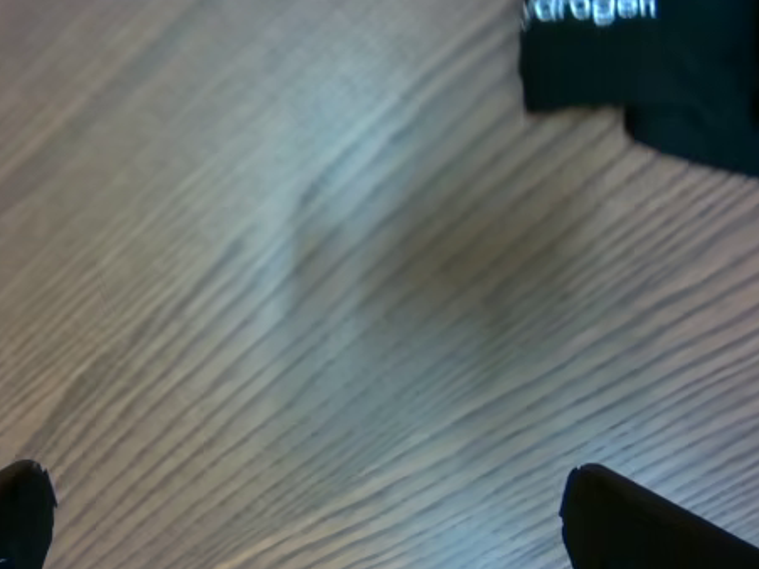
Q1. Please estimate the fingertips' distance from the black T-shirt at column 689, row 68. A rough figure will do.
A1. Distance is 19 centimeters.

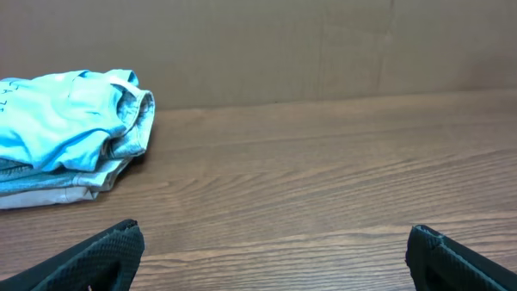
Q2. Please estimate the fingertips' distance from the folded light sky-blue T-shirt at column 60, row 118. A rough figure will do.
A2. Distance is 39 centimeters.

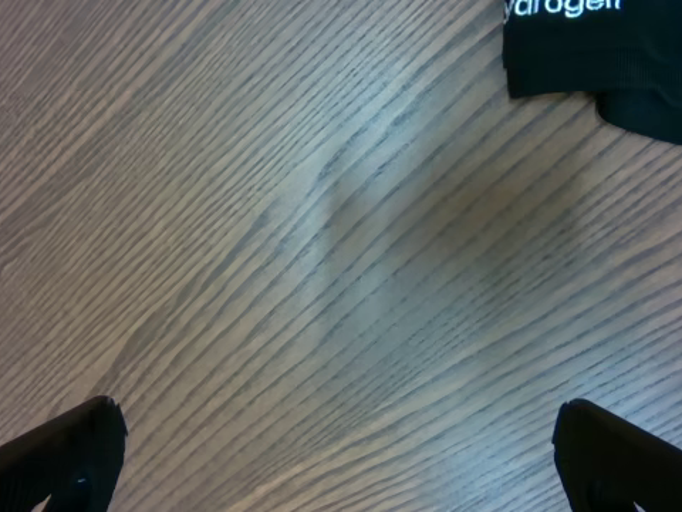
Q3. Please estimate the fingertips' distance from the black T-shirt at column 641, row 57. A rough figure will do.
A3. Distance is 18 centimeters.

